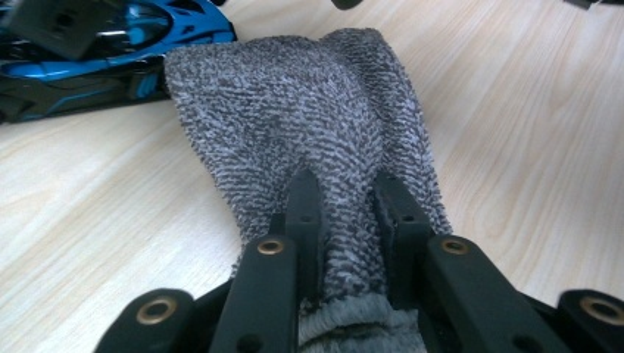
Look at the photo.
the point at x=489, y=214 distance from lens - 156 millimetres
depth gap the point at x=557, y=253 vs the point at x=408, y=274 - 73 millimetres
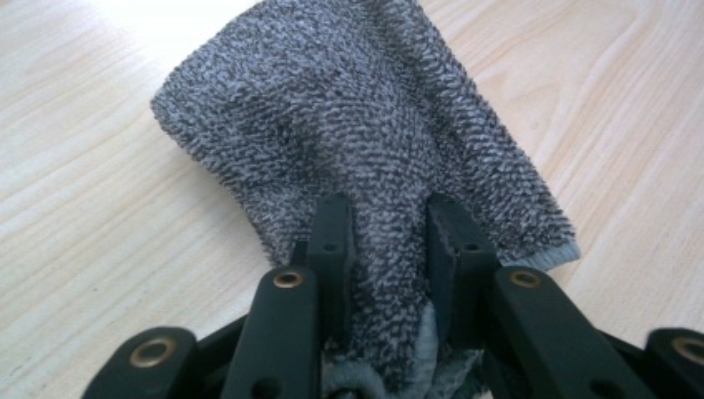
the grey cloth near x=357, y=150 distance from lens - 98 millimetres
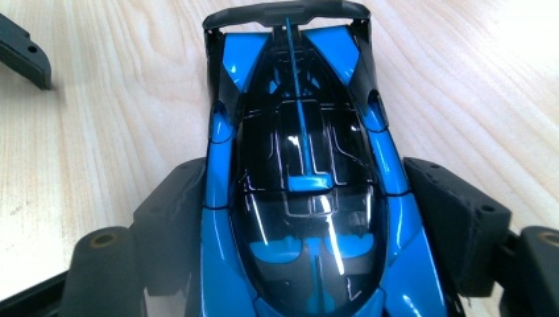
the blue toy car near x=303, y=178 distance from lens - 78 millimetres
